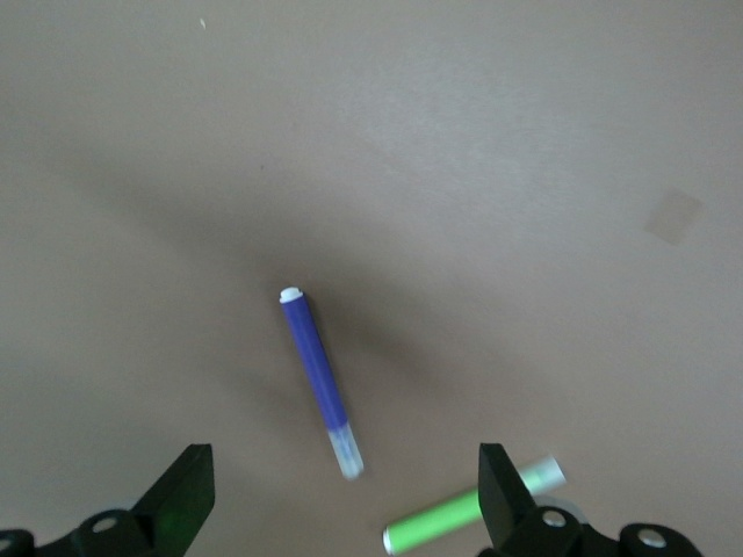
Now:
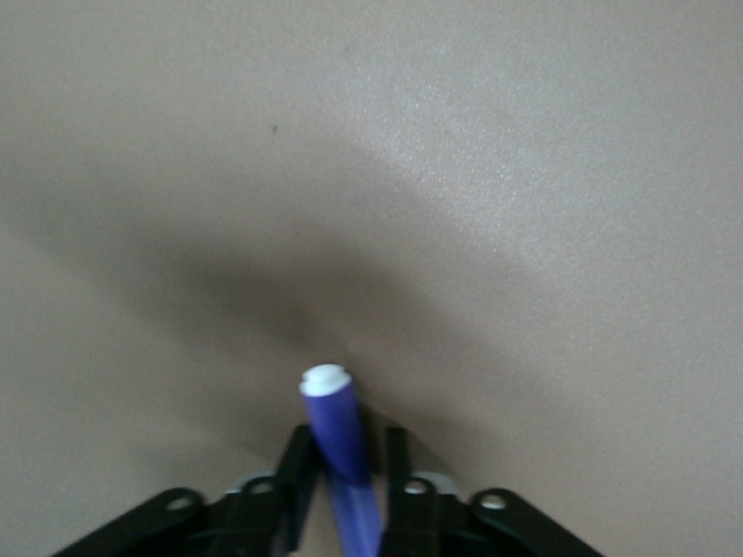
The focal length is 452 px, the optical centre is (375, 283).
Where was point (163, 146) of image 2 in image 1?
[207, 178]
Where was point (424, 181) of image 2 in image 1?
[336, 185]
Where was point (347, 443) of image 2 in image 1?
[309, 321]
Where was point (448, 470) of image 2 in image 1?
[366, 337]
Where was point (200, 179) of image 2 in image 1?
[226, 192]
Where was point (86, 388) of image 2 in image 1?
[175, 305]
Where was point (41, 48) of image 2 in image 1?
[147, 135]
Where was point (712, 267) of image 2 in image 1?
[488, 217]
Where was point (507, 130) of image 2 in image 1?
[375, 156]
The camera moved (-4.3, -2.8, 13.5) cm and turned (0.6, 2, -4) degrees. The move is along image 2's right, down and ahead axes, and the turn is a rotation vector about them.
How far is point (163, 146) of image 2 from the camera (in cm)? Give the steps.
Match in image 1: (207, 178)
Lens distortion: small
Corrected for the turn = (207, 178) rotated by (-0.6, -2, 4) degrees = (197, 169)
Disparity in x = 197 - 163 = 34 px
Pixels from centre = 197 - 375 = -178 px
Depth = (focal length · move right - pixels from centre · move ahead) / disparity = (452 · (-4.3) - (-178) · 13.5) / 34 = (-1943.6 - (-2403)) / 34 = 459.4 / 34 = 13.5 cm
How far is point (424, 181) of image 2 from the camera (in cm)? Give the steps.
Match in image 1: (336, 185)
Lens distortion: small
Corrected for the turn = (336, 185) rotated by (-0.6, -2, 4) degrees = (327, 187)
Disparity in x = 327 - 424 = -97 px
Pixels from centre = 327 - 375 = -48 px
Depth = (focal length · move right - pixels from centre · move ahead) / disparity = (452 · (-4.3) - (-48) · 13.5) / (-97) = (-1943.6 - (-648)) / (-97) = -1295.6 / (-97) = 13.4 cm
